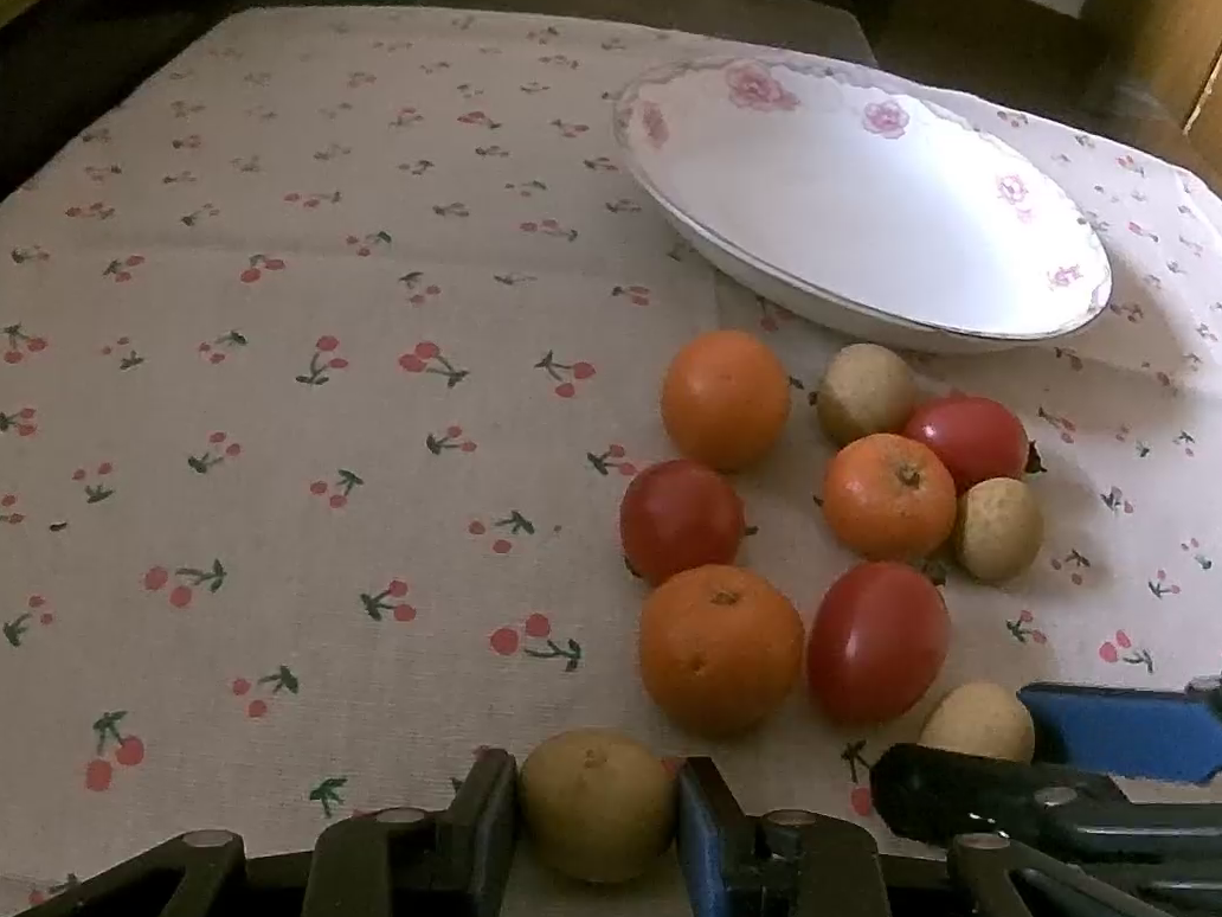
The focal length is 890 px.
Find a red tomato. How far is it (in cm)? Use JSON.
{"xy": [876, 645], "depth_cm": 17.7}
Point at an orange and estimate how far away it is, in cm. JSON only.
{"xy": [719, 639], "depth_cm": 16.8}
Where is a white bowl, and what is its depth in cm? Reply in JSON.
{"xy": [817, 179], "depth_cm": 31.7}
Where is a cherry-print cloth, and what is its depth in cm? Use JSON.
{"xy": [225, 495], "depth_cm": 20.0}
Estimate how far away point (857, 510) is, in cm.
20.7
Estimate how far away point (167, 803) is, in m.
0.158
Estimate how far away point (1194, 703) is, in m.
0.148
